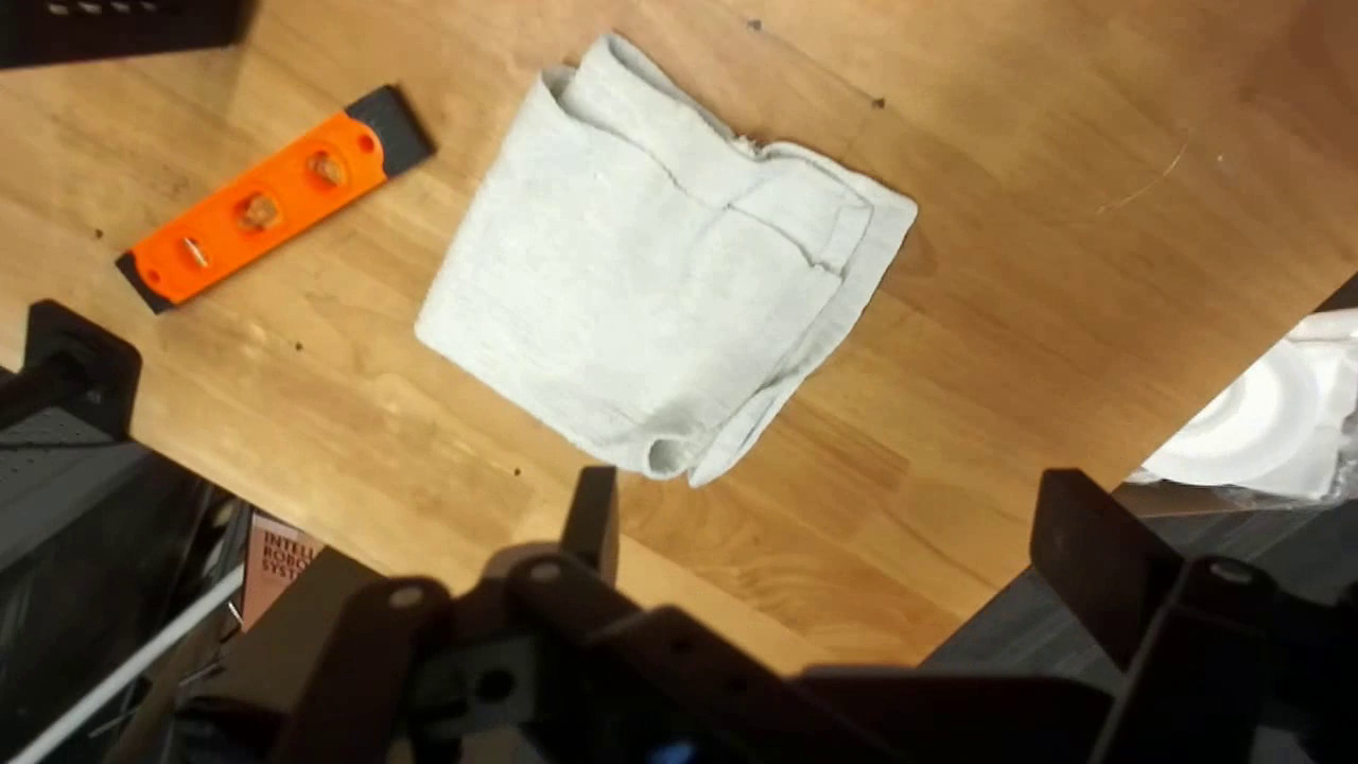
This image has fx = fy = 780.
Find the true width of the towel at (672, 253). Roughly is fine.
0.20 m.
If I'm looking through this camera, how far away is the towel at (672, 253)? Roughly is fine.
0.41 m.
